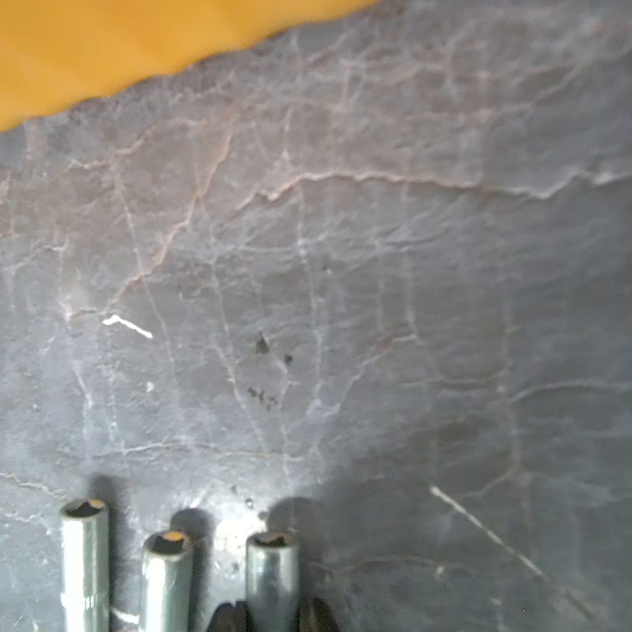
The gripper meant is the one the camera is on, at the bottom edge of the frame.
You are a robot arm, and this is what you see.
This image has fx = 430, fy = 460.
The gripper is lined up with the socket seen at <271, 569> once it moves zero millimetres left and fifteen millimetres up.
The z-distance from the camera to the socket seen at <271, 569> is eighty-nine millimetres.
